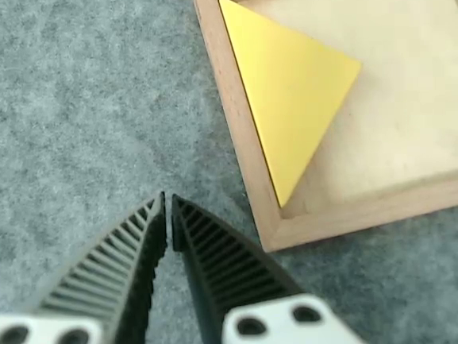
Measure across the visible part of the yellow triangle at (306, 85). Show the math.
True size: about 4.3 cm
Endpoints: (249, 102), (359, 70)
Apparent size = sqrt((359 - 249)^2 + (102 - 70)^2) = 115 px
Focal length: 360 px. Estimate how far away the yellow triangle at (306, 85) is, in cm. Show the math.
Distance from the camera = focal length * true size / apparent size = 360 * 4.3 / 115 = 13.5 cm
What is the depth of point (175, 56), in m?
0.152
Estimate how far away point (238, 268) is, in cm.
9.0
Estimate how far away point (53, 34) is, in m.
0.161
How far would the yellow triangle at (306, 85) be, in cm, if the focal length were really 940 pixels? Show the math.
Distance from the camera = focal length * true size / apparent size = 940 * 4.3 / 115 = 35.1 cm
